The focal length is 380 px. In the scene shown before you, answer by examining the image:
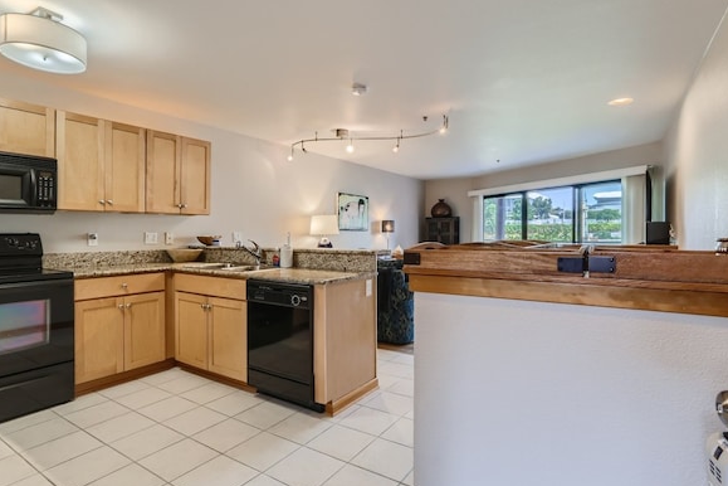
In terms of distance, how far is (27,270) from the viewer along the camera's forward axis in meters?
2.75

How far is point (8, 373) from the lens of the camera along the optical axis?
2.37 metres

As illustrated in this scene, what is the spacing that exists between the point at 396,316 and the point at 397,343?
0.98ft

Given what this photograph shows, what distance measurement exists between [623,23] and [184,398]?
3728 millimetres

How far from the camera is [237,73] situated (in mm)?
2875

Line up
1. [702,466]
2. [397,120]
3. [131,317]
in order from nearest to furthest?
[702,466] < [131,317] < [397,120]

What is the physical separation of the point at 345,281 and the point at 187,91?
215 centimetres

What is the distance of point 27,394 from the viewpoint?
2428 millimetres

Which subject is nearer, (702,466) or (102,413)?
(702,466)

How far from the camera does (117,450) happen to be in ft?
6.71

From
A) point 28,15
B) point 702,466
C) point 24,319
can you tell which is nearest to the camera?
point 702,466

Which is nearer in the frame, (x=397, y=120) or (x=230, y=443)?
(x=230, y=443)

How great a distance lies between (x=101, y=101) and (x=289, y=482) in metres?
3.45

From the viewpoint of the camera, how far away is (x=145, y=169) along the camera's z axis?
3294mm

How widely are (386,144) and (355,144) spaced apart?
415mm

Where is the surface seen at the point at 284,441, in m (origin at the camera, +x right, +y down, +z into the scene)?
(-0.46, 1.14, 2.16)

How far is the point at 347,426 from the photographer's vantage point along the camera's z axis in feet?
7.74

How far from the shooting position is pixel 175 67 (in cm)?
276

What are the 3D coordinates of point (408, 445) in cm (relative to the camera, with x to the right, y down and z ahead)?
(25, 115, 214)

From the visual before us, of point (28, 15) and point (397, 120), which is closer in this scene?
point (28, 15)

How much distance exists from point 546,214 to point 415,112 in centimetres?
403

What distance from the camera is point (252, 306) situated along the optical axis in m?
2.76

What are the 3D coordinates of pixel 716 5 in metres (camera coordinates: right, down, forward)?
(1.90, -1.28, 2.08)
